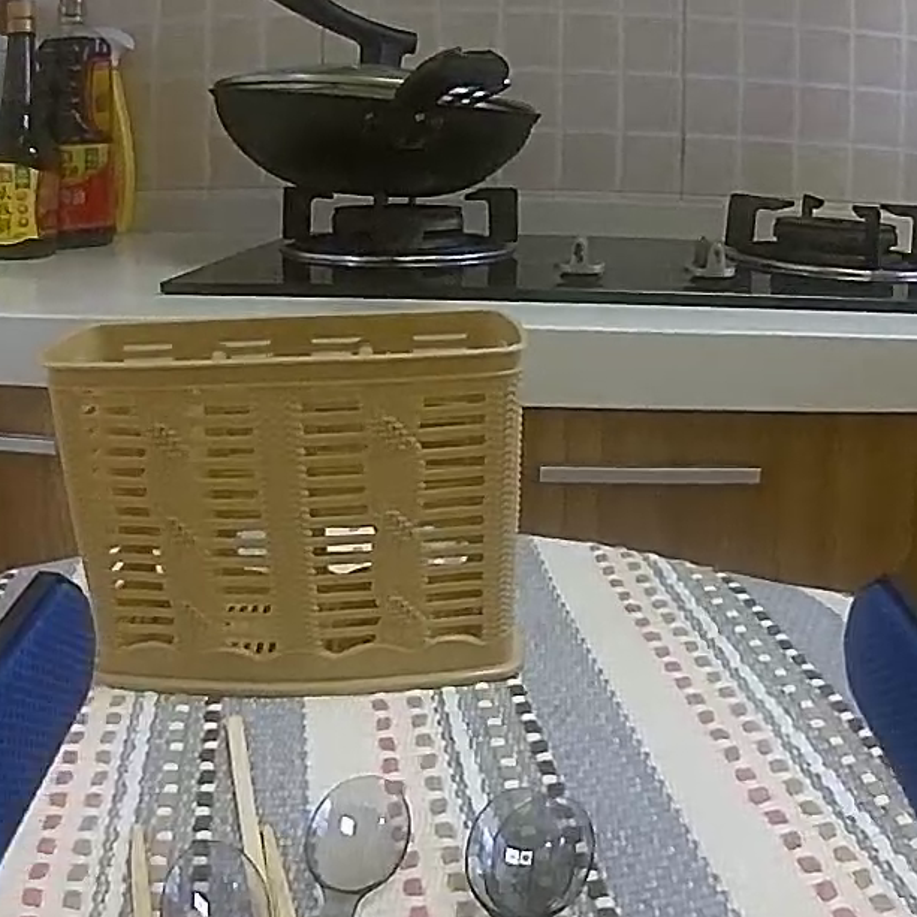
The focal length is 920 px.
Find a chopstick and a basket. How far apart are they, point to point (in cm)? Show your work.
Chopstick: pixel (138, 865), depth ~ 25.2 cm
Basket: pixel (287, 494), depth ~ 33.6 cm
Gap across the image ~ 12.2 cm
Depth gap = 33.6 - 25.2 = 8.4 cm
Distance = sqrt(gap across the image**2 + depth gap**2) = sqrt(12.2**2 + 8.4**2) = 14.8 cm
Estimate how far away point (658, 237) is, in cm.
107.8
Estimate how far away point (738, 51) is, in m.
1.079
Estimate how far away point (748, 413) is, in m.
0.567
